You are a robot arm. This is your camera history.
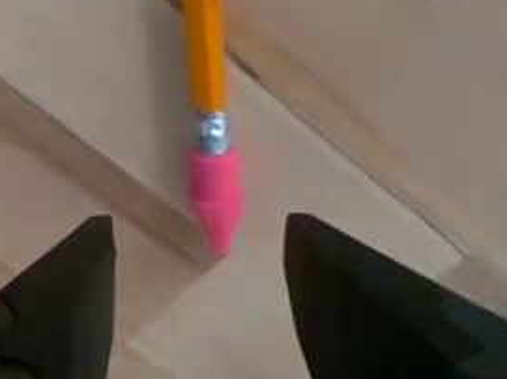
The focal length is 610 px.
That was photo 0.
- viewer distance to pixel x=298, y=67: 0.12m.
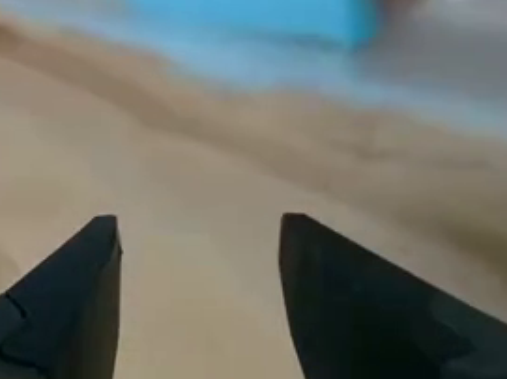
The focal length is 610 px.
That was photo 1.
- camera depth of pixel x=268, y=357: 0.16m.
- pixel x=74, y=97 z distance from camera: 0.21m.
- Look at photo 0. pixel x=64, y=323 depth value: 0.07m.
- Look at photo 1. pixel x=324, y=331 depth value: 0.09m.
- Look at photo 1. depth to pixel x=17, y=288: 0.07m.
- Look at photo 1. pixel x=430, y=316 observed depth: 0.07m.
